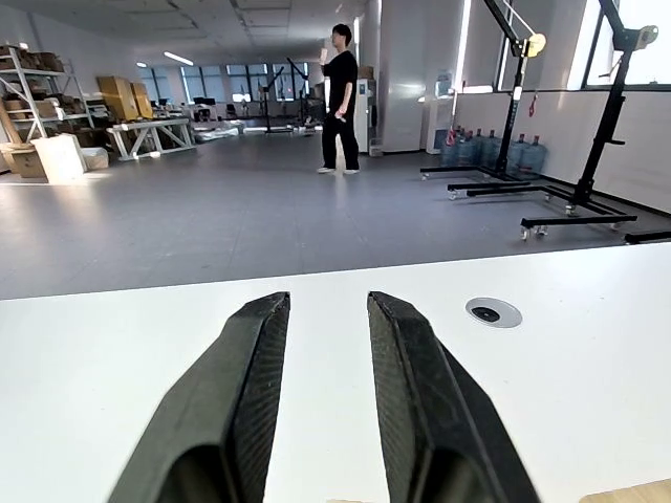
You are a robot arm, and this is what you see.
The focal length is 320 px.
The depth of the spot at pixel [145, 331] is 32.7 cm.
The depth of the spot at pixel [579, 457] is 20.5 cm.
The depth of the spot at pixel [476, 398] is 5.9 cm.
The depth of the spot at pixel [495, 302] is 34.8 cm.
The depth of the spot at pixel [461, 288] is 37.2 cm.
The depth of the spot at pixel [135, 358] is 29.6 cm.
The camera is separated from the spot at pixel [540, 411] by 23.5 cm.
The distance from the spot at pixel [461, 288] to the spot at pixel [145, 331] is 34.8 cm.
